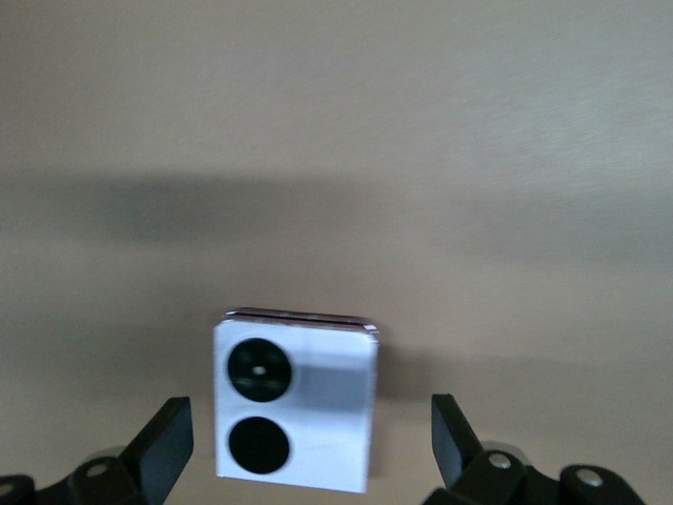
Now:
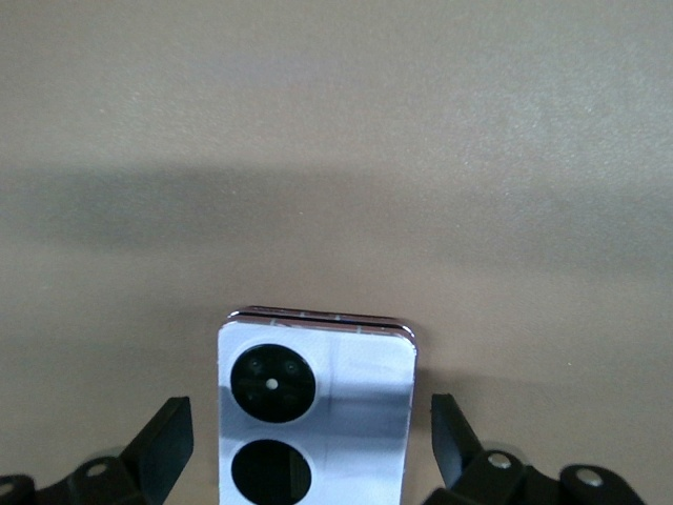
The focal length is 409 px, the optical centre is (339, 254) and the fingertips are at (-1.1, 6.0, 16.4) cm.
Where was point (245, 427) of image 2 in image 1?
[237, 406]
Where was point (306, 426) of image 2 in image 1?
[286, 405]
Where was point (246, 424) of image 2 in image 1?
[238, 404]
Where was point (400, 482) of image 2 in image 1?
[363, 452]
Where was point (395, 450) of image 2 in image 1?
[358, 425]
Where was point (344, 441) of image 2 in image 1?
[317, 417]
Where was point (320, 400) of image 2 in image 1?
[297, 383]
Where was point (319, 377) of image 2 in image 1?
[295, 364]
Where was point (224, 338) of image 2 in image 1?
[219, 333]
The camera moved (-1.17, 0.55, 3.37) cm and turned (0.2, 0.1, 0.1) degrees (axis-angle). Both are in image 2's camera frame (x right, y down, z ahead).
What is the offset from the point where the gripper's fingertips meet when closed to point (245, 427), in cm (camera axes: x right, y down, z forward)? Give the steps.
Match in image 1: (237, 406)
Lens distortion: small
Corrected for the turn = (237, 406) rotated by (-0.2, -0.1, -0.1) degrees = (236, 408)
Parallax in y = 408 - 427 = -19 px
Pixels from centre = 408 - 254 = 154 px
Depth = (focal length * move down - pixels from centre * move ahead) / parallax = (409 * 0.55 - 154 * 3.37) / (-19) = (224.95 - 518.98) / (-19) = -294.03 / (-19) = 15.5 cm
Right of the camera = (x - centre x) * depth / focal length = (245 - 339) * 15.5 / 409 = -3.6 cm
Down from the camera = (y - centre y) * depth / focal length = (427 - 254) * 15.5 / 409 = 6.6 cm
From the fingertips = (right, down, depth) - fingertips = (-3.6, 6.6, 15.5) - (-1.1, 6.0, 16.4) = (-2.5, 0.6, -0.9) cm
Between the fingers? maybe
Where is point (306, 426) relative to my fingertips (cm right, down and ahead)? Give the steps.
Match in image 1: (286, 405)
Lens distortion: small
Corrected for the turn = (286, 405) rotated by (-0.2, -0.1, -0.1) degrees = (285, 407)
Parallax in x = 285 - 306 = -21 px
Pixels from centre = 285 - 339 = -54 px
Depth = (focal length * move right - pixels from centre * move ahead) / parallax = (409 * (-1.17) - (-54) * 3.37) / (-21) = (-478.53 - (-181.98)) / (-21) = -296.55 / (-21) = 14.1 cm
Right of the camera = (x - centre x) * depth / focal length = (306 - 339) * 14.1 / 409 = -1.1 cm
Down from the camera = (y - centre y) * depth / focal length = (426 - 254) * 14.1 / 409 = 5.9 cm
From the fingertips = (right, down, depth) - fingertips = (-1.1, 5.9, 14.1) - (-1.1, 6.0, 16.4) = (0.0, -0.1, -2.3) cm
Between the fingers? yes
